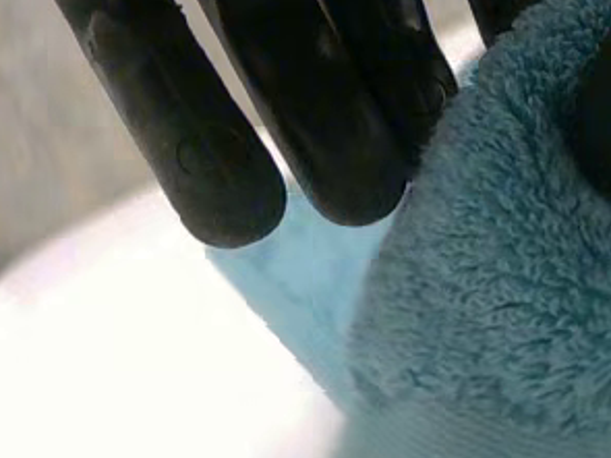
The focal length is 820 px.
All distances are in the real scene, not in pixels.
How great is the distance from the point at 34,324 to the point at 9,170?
0.663 feet

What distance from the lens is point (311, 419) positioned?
0.829ft

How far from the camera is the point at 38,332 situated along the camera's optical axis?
0.488 m

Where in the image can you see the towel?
(529, 330)

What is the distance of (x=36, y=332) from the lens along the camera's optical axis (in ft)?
1.609

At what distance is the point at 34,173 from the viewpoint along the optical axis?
0.670 meters

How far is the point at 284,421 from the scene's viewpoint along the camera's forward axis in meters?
0.260

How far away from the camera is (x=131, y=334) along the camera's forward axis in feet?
1.335

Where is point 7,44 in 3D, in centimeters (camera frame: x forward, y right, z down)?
(63.7, -21.4, -13.5)

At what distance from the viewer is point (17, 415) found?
391 mm

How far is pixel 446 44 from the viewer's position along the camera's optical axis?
62.8 cm

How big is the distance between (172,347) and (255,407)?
0.312 feet

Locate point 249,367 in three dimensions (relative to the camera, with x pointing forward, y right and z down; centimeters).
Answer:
(30.8, -2.0, 5.1)
